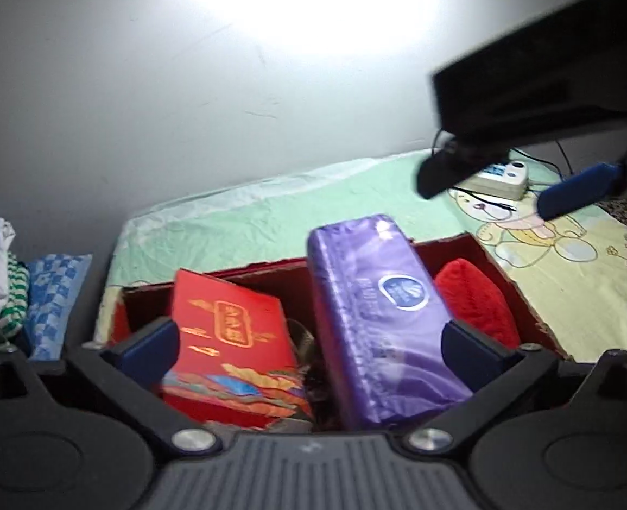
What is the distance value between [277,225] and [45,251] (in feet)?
1.48

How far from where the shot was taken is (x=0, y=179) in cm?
53.4

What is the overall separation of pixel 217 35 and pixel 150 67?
4.38 inches

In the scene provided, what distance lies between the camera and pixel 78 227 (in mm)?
626

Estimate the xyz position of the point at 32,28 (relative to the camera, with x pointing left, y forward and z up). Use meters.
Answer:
(0.429, 0.426, 0.330)

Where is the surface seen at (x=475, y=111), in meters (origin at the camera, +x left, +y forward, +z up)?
(-0.046, 0.103, 0.040)

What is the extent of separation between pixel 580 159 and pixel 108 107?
3.441ft

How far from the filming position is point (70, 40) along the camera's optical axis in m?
0.46

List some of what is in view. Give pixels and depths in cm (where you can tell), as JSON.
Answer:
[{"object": "red gift box", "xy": [232, 335], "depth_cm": 23.4}, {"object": "purple Vinda tissue pack", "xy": [378, 319]}, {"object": "white power strip", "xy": [503, 181], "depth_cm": 55.3}, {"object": "red open box", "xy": [454, 248]}]

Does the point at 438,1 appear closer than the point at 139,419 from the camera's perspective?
No

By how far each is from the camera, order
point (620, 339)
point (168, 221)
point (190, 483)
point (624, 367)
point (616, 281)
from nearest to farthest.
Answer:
1. point (190, 483)
2. point (624, 367)
3. point (620, 339)
4. point (616, 281)
5. point (168, 221)

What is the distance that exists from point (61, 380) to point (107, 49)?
0.58 meters

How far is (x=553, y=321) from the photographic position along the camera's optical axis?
37.2cm

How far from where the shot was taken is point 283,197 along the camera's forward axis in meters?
0.63

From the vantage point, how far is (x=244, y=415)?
0.18m

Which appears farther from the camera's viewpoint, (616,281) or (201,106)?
(201,106)

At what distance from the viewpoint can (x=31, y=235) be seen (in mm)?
606

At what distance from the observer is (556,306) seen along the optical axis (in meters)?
0.39
